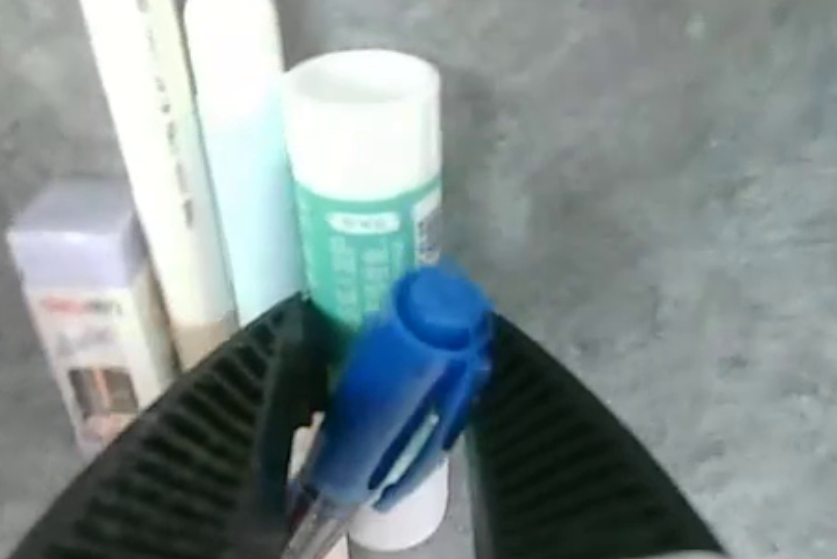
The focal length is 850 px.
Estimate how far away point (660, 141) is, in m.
0.115
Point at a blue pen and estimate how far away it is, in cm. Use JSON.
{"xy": [398, 399], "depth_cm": 10.2}
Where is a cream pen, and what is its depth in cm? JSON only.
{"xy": [131, 17], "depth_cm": 10.0}
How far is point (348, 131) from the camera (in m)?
0.099
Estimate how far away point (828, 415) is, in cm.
14.1
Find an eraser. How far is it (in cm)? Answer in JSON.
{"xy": [86, 305], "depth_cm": 12.1}
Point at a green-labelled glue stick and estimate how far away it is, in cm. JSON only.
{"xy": [368, 172], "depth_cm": 10.2}
